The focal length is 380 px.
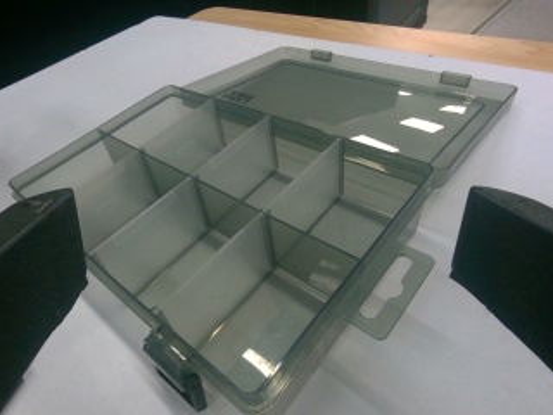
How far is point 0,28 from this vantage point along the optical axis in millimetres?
592

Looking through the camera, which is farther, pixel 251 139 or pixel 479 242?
pixel 251 139

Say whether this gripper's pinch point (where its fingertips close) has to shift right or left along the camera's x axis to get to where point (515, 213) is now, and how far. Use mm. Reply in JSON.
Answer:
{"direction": "right", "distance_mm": 46}

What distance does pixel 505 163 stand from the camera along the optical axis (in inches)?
9.24

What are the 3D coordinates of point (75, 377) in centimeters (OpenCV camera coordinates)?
(-9.2, 7.8, 16.2)

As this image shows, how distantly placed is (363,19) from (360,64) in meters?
1.219

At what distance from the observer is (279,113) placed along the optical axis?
0.284 m

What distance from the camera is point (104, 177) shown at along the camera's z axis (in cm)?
20.2

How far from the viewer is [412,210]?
0.544 ft

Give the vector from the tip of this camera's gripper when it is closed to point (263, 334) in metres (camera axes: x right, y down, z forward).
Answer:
(-0.004, 0.051, 0.057)

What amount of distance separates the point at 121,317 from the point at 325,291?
0.102 metres

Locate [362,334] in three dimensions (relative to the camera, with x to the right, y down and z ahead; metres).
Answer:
(0.037, 0.055, 0.168)

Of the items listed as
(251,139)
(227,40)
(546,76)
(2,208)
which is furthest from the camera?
(227,40)

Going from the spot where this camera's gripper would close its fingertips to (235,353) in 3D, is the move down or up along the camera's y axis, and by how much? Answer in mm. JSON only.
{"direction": "down", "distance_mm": 58}

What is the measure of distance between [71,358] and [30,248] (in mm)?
139

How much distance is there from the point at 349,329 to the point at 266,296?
1.60 inches

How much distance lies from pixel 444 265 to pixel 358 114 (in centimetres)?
13.8

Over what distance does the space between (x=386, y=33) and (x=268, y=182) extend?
29.5cm

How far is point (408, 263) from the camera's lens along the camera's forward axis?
0.503 feet

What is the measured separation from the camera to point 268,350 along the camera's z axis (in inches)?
6.48

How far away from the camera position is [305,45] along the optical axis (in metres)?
0.390

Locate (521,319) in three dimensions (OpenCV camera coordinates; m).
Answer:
(0.045, 0.021, 0.073)

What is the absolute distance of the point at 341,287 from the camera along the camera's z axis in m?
0.133

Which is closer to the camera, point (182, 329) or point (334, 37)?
point (182, 329)

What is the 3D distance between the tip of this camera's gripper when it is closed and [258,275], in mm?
77

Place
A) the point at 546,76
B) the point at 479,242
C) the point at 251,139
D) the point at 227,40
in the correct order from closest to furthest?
1. the point at 479,242
2. the point at 251,139
3. the point at 546,76
4. the point at 227,40

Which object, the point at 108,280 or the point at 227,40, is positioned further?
the point at 227,40
